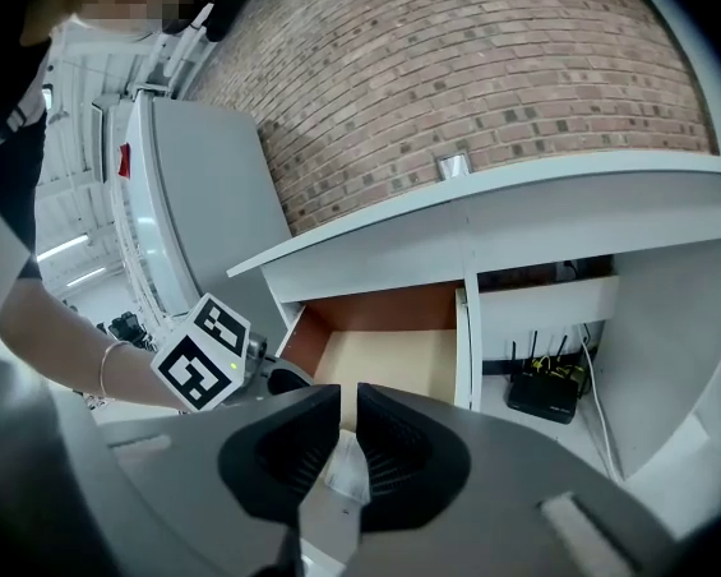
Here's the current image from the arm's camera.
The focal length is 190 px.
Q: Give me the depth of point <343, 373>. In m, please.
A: 0.349 meters
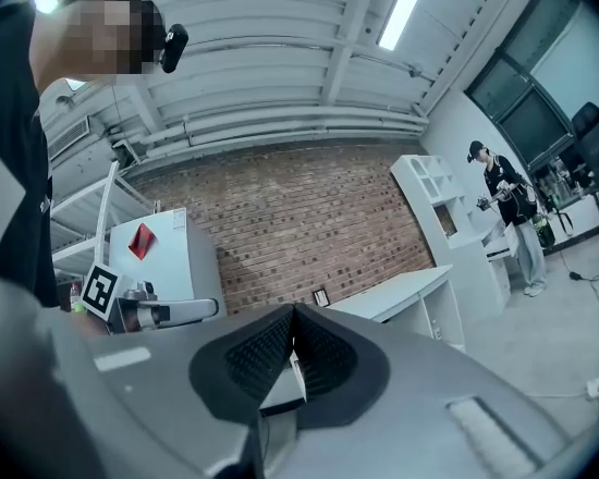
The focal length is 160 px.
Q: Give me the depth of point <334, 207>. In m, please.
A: 1.617 meters
